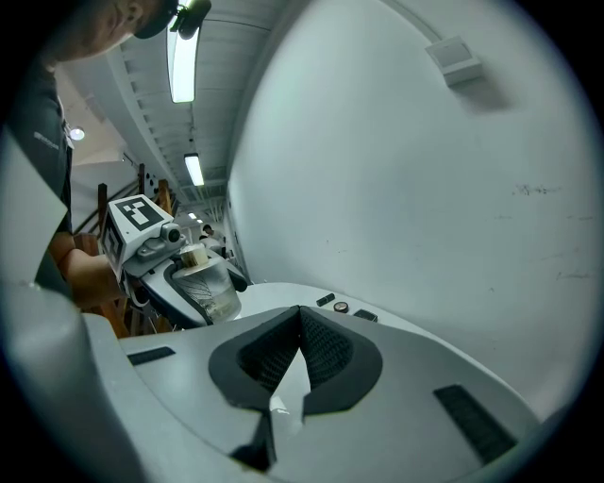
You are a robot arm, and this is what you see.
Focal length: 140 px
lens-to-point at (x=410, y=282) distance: 31.0cm
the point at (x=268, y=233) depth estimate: 115.6cm
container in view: 1
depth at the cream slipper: not in the image
